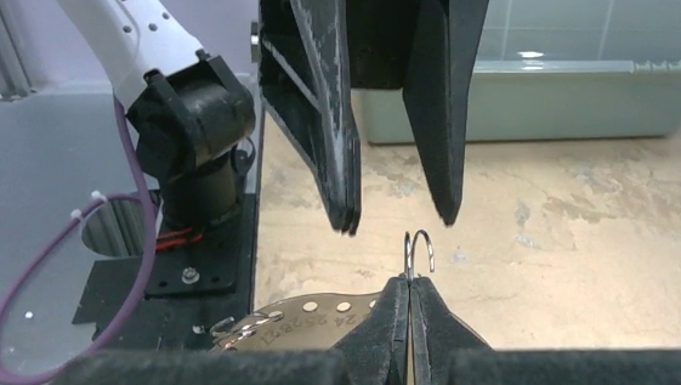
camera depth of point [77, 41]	69.5 cm
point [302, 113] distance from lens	19.4 cm
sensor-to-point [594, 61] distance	53.2 cm
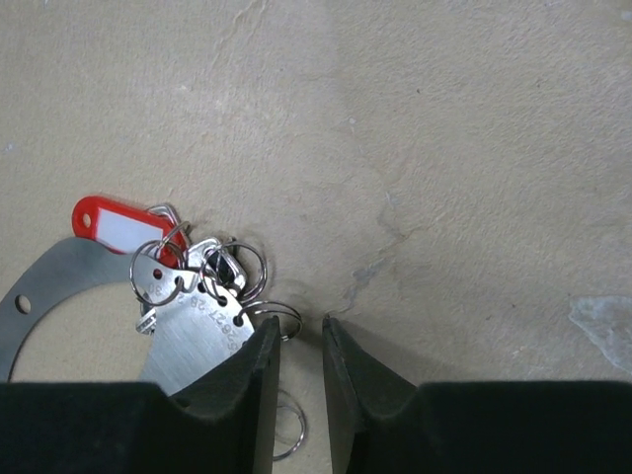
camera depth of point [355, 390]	8.1 cm
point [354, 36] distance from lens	13.3 cm
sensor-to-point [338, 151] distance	14.0 cm
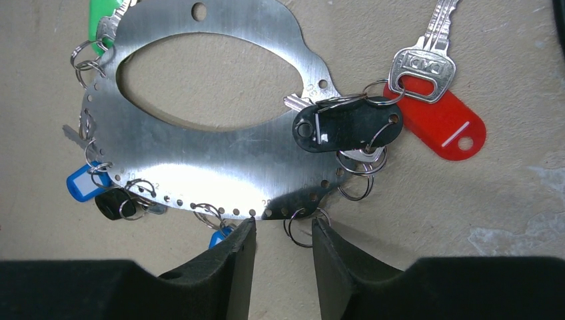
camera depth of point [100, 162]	19.0 cm
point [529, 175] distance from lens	12.1 cm
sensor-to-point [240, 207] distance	16.8 cm
